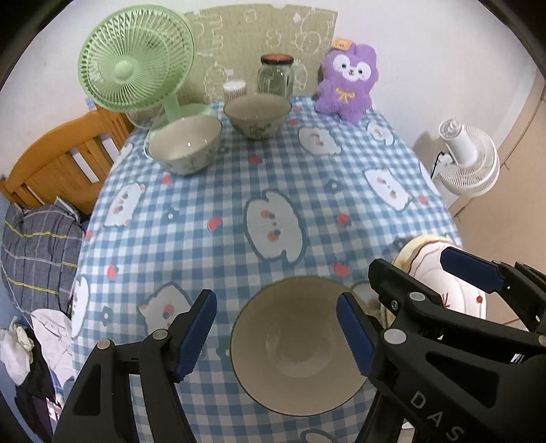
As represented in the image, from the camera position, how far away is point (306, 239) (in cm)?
28.1

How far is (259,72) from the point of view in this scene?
349 millimetres

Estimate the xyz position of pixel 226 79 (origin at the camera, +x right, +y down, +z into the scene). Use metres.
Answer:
(-0.124, -0.400, 0.409)

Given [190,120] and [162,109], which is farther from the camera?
[162,109]

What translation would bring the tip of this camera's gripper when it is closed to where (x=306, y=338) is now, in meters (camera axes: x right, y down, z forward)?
(0.028, 0.056, 0.041)

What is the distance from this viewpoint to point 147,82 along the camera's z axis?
21.0 centimetres

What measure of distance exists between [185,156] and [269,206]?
0.466 ft

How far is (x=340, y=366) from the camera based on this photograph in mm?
155

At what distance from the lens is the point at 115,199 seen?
1.004 feet

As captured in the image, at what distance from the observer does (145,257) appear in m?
0.26

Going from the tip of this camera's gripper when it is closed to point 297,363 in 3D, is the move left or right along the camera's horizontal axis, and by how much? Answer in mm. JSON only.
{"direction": "right", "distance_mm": 20}

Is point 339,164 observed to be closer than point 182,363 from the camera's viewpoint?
No

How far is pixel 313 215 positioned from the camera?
0.983 feet

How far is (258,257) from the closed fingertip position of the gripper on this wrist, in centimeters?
13.8

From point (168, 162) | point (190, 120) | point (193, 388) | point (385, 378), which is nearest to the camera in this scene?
point (385, 378)

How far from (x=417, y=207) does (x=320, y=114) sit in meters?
0.31

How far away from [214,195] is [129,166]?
0.764 ft

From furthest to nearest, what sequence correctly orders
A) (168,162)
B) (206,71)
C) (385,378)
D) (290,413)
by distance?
1. (206,71)
2. (168,162)
3. (290,413)
4. (385,378)

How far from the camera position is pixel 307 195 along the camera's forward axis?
316 millimetres

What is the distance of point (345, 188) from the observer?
0.33 m

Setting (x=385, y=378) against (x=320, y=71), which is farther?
(x=320, y=71)

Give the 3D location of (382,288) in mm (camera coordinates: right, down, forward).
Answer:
(51, 24, 88)

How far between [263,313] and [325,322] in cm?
5.7

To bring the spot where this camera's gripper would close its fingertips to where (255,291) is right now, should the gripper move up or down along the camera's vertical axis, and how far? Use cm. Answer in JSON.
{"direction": "down", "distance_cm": 3.0}

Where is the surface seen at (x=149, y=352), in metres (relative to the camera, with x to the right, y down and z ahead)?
(-0.048, 0.044, 0.061)

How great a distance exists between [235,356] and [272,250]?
0.493ft

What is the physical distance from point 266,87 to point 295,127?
11.6cm
